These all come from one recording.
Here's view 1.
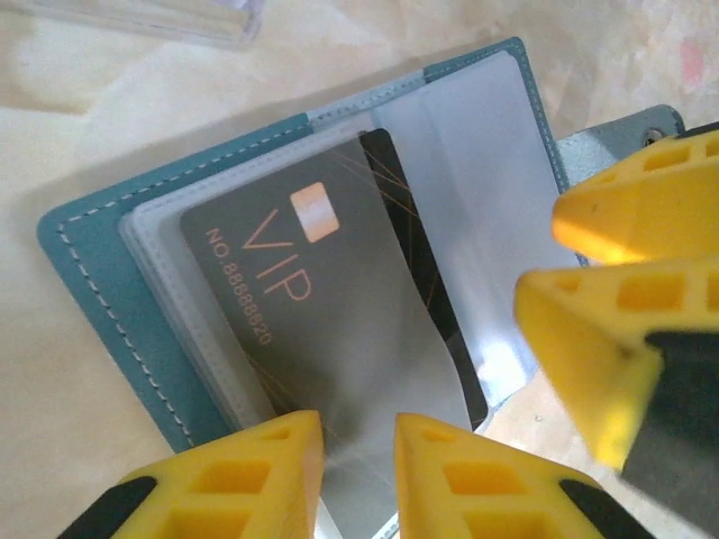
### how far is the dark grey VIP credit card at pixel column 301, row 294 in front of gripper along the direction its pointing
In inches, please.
approximately 0.3 in

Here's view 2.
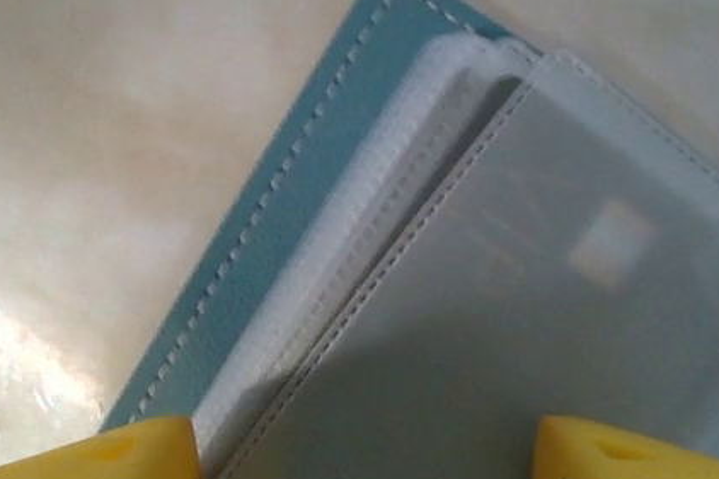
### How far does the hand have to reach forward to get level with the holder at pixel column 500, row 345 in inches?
approximately 0.2 in

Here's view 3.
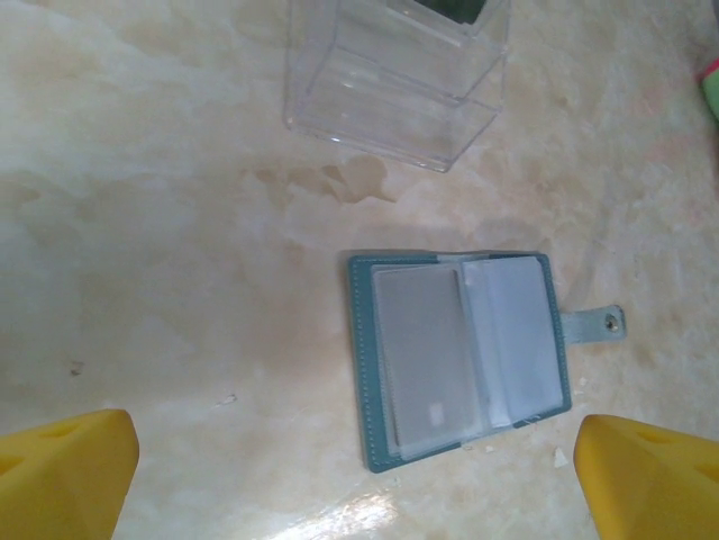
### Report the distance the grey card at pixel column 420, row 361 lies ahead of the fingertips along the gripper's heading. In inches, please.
approximately 4.5 in

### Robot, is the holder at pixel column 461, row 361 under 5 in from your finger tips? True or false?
false

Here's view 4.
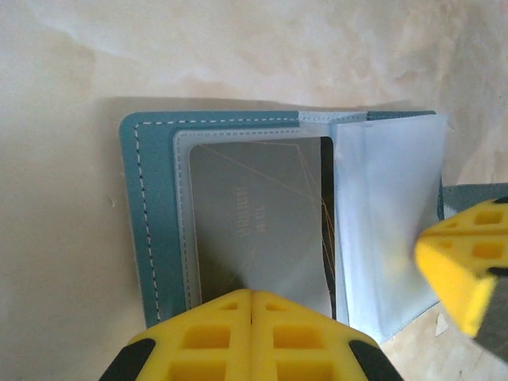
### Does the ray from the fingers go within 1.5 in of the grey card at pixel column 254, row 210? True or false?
true

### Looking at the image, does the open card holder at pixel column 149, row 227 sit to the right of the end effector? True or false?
false

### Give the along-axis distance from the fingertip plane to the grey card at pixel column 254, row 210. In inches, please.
approximately 0.7 in

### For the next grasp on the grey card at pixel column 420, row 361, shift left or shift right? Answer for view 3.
right

